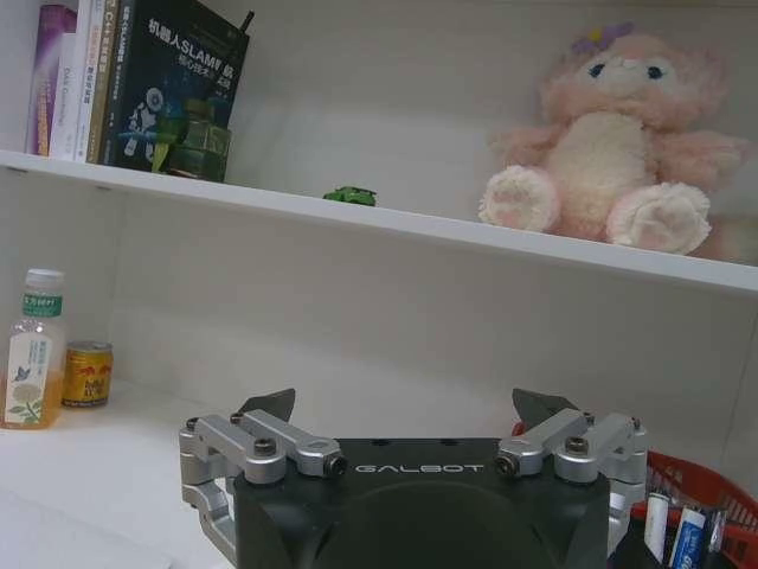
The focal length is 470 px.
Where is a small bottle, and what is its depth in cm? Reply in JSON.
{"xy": [32, 379], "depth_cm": 58.0}
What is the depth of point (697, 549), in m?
0.389
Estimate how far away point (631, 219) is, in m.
0.402
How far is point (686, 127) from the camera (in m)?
0.491
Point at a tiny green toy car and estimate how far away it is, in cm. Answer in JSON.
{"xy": [361, 195], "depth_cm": 49.7}
